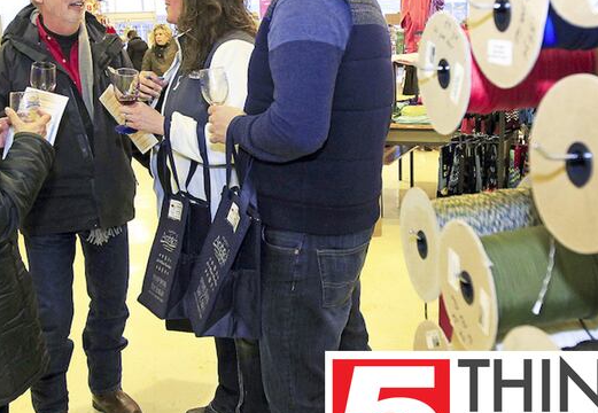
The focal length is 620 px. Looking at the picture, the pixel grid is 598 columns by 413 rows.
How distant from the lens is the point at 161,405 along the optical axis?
99.2 inches

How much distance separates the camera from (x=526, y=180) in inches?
41.0

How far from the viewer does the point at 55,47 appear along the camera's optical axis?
213cm

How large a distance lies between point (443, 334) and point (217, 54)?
1.08 m

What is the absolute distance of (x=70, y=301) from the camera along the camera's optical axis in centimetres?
221

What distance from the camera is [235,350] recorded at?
2253 mm

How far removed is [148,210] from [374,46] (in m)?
4.17

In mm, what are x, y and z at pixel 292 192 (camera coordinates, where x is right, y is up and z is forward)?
(-17, 34, 1469)

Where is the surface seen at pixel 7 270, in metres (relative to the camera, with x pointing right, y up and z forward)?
(-0.74, -0.16, 1.56)

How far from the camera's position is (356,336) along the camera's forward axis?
207 cm

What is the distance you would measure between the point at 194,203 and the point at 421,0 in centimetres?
477

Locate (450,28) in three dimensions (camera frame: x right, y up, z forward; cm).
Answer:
(20, 24, 82)

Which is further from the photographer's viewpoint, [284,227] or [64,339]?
[64,339]

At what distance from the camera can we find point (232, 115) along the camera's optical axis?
1527 mm

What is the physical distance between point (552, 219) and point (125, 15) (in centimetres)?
1582

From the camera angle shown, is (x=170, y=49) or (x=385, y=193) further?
(x=385, y=193)

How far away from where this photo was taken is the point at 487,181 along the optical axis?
392cm

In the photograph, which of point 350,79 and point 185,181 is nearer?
point 350,79

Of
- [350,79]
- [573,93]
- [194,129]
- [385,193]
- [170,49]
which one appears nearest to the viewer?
[573,93]

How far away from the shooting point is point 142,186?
6302mm

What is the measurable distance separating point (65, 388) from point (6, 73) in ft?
3.74

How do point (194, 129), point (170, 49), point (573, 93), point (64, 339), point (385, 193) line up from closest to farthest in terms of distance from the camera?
1. point (573, 93)
2. point (194, 129)
3. point (64, 339)
4. point (170, 49)
5. point (385, 193)

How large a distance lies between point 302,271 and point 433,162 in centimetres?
584
